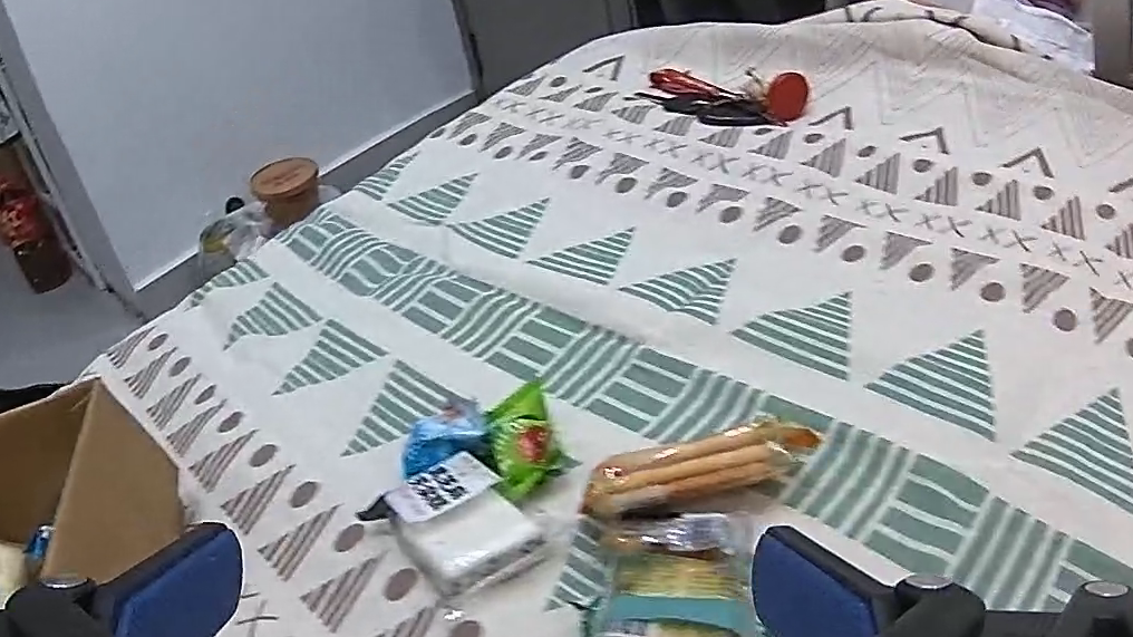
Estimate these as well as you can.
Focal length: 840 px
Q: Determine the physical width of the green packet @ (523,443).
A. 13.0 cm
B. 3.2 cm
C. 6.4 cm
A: B
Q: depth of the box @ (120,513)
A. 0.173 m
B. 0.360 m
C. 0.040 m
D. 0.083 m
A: B
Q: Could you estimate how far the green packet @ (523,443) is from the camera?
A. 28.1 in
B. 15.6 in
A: B
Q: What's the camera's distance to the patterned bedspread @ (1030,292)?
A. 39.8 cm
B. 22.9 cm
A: A
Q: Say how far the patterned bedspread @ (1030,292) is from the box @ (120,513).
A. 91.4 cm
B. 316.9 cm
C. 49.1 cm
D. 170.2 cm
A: C
